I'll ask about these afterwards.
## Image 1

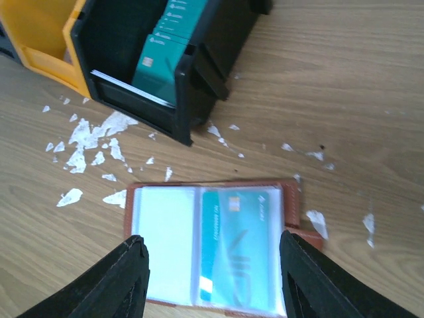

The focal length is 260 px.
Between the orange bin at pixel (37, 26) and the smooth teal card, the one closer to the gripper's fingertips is the smooth teal card.
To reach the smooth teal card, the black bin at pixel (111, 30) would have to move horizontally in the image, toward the right.
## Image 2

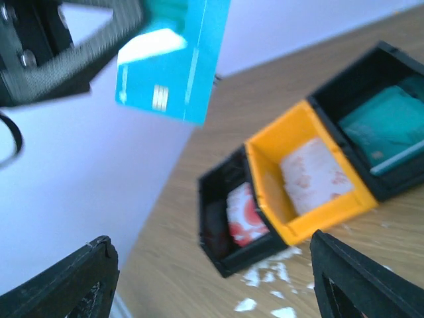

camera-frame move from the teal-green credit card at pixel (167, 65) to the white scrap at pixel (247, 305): 7 centimeters to the right, 26 centimeters down and 24 centimeters forward
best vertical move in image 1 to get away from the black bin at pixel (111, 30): down
